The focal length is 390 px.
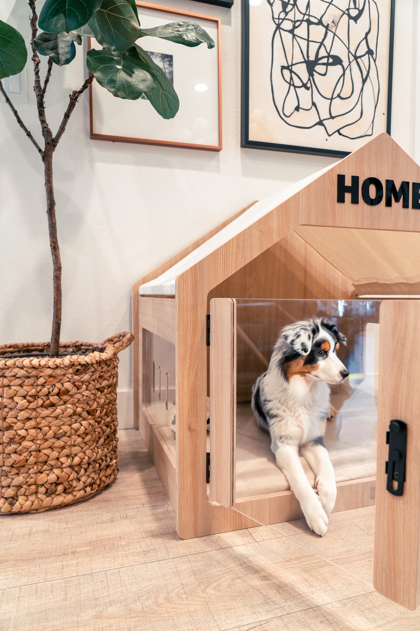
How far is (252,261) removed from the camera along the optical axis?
116 centimetres

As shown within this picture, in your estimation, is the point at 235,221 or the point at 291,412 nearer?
the point at 291,412

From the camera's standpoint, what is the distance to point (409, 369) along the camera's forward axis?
0.44 meters

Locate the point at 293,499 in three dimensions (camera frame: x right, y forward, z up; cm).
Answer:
(13, 61, -29)

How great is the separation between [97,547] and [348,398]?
1.67ft

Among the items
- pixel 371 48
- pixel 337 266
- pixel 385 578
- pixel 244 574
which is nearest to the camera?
pixel 385 578

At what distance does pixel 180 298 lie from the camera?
0.70 metres

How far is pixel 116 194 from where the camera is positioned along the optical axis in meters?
1.28

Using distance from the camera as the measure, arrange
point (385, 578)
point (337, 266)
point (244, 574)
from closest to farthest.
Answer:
point (385, 578), point (244, 574), point (337, 266)

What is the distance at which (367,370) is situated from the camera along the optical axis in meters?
0.52

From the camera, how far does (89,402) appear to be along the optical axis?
32.9 inches

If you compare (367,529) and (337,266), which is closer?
(367,529)

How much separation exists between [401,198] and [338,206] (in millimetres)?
146

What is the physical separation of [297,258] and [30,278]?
828 millimetres

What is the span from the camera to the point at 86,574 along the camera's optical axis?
0.61 m

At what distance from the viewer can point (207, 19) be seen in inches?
52.0

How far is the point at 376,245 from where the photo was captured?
34.5 inches

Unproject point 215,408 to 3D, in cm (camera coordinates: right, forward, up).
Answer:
(1, 70, -17)

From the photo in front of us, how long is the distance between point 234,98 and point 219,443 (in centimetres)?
121

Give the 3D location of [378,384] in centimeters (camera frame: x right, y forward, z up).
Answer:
(21, 49, -9)

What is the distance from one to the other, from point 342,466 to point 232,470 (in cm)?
21

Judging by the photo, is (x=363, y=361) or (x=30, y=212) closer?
(x=363, y=361)

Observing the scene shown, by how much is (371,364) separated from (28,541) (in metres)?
0.67
